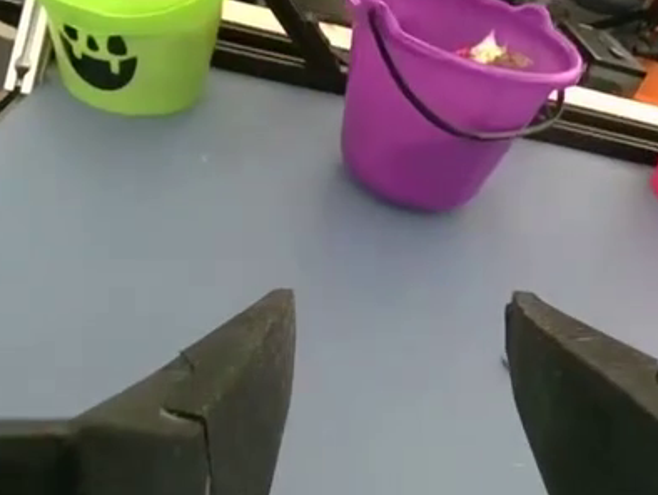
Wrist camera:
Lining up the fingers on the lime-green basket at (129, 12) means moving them one hundred fifty-five millimetres left and fifty-five millimetres up.
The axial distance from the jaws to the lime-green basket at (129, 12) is two hundred seventy-six millimetres.
